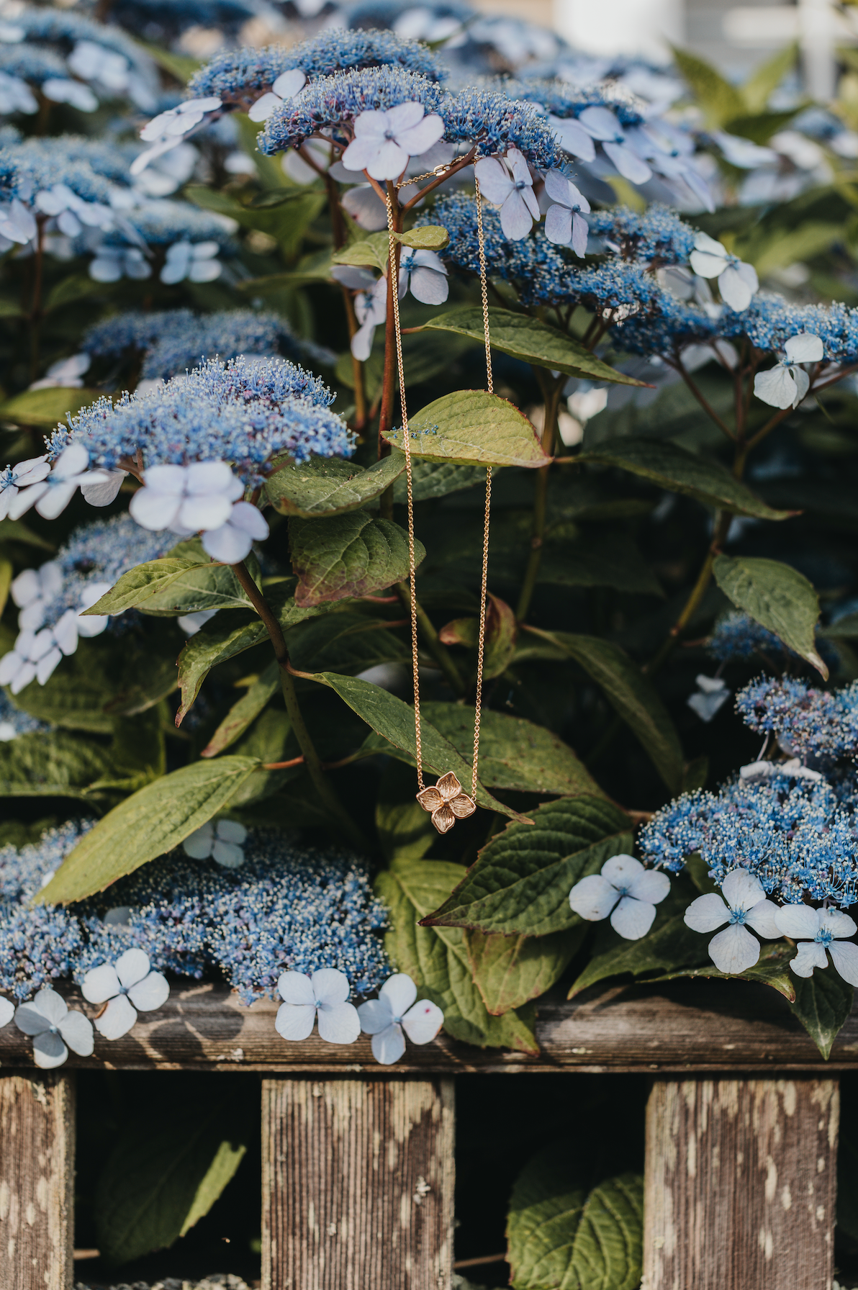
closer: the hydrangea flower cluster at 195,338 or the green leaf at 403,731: green leaf
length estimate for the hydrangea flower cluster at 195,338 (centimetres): 10.7
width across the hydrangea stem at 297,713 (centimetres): 0.4
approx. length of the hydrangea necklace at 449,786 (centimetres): 20.9
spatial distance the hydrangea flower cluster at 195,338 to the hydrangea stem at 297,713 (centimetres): 18.9
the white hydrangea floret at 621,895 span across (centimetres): 3.5
